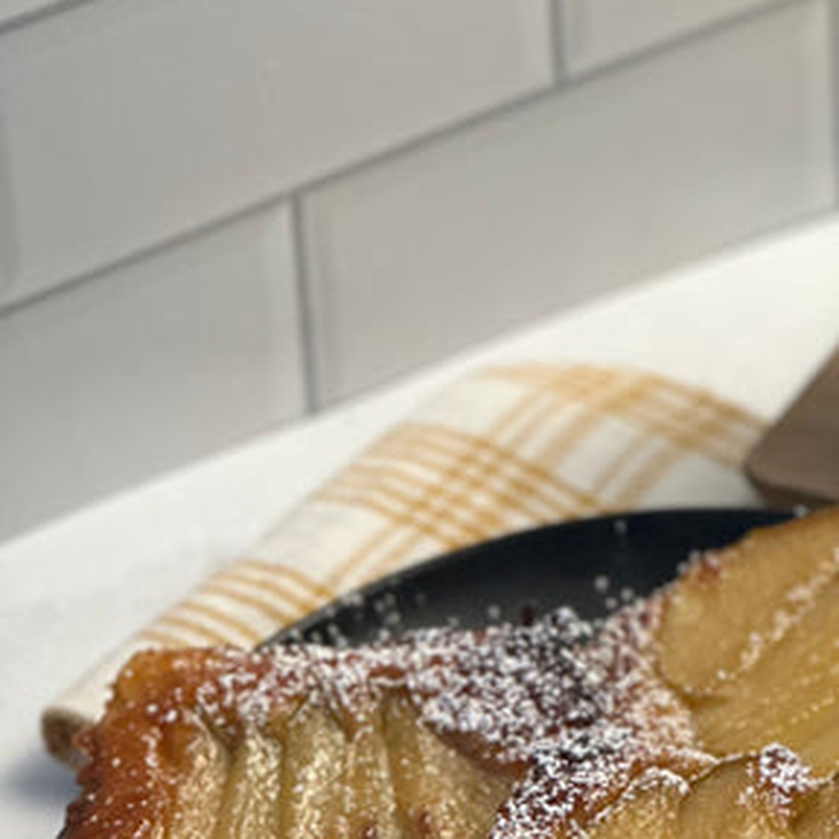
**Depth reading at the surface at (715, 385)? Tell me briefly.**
Close to 41.5 inches.

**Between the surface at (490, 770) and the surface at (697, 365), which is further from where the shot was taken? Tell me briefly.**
The surface at (697, 365) is deeper.

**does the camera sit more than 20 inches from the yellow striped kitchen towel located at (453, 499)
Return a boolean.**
true

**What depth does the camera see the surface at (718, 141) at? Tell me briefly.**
About 42.9 inches.

